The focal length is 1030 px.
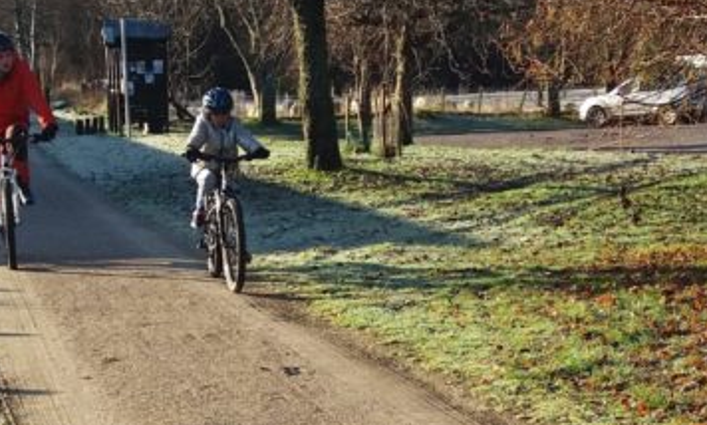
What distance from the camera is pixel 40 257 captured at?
33.9ft

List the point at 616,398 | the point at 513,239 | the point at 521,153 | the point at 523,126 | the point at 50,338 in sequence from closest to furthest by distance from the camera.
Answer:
the point at 616,398 < the point at 50,338 < the point at 513,239 < the point at 521,153 < the point at 523,126

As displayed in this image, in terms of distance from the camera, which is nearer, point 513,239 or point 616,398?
point 616,398

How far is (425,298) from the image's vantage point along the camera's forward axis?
8.24m

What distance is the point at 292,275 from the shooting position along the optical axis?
9449mm

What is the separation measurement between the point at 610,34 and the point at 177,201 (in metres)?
8.05

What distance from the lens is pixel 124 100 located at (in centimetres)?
3145

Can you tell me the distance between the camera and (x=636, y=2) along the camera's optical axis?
7.50m

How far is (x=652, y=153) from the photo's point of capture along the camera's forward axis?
723 inches

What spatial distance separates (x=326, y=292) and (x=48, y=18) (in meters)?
50.3

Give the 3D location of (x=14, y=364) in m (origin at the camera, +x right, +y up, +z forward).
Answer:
(-2.10, -0.94, 6.49)

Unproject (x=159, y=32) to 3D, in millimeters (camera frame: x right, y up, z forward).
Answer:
(-5852, 5435, 31024)

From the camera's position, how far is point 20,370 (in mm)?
6355

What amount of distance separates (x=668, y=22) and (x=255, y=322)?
12.3ft

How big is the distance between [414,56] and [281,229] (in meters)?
9.19

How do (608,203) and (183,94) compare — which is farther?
(183,94)

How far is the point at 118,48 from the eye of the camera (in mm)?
32090

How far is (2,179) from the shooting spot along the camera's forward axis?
954 centimetres

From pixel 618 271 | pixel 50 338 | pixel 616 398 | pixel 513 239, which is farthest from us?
pixel 513 239

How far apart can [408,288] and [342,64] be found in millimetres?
19086

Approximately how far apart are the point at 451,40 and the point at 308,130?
4.91m

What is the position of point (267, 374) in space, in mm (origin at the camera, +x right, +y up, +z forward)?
(-517, -969, 6258)

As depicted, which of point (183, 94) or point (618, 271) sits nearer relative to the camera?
point (618, 271)
